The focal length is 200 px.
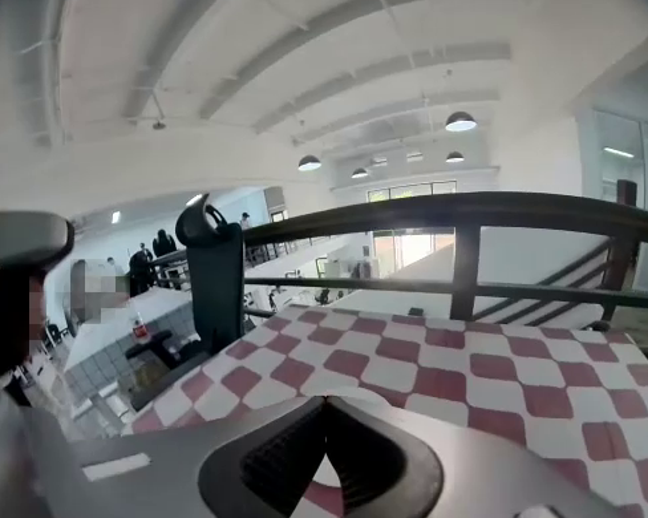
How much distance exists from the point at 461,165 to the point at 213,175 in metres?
5.856

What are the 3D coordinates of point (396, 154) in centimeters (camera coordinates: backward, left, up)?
(-541.9, -203.0, 303.5)

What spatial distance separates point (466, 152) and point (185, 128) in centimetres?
630.1

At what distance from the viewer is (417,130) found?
15.096 feet

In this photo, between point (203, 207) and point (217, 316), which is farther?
point (217, 316)

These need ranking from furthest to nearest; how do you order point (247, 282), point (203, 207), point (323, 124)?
point (323, 124), point (247, 282), point (203, 207)

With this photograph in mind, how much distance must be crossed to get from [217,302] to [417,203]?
2.327 ft

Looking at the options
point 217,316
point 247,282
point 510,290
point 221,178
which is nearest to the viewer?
point 510,290

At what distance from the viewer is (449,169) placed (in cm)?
472.4

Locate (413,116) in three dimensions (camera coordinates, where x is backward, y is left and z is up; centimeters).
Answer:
(-409.3, -202.4, 338.4)

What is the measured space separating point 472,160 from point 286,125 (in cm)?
461.5

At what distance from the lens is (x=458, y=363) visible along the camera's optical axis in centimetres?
27.4

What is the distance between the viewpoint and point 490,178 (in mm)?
4183

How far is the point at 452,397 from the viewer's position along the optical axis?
8.46 inches

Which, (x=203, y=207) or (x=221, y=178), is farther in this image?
(x=221, y=178)

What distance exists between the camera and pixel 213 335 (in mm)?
635

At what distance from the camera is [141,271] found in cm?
168.4

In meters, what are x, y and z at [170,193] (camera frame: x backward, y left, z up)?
(-3.206, 2.805, 1.315)

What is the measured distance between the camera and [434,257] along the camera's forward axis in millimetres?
1720

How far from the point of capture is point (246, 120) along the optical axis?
12.795 ft

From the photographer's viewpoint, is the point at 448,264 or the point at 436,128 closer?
the point at 448,264

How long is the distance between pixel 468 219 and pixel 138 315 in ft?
3.934

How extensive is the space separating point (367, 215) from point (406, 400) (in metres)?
0.425
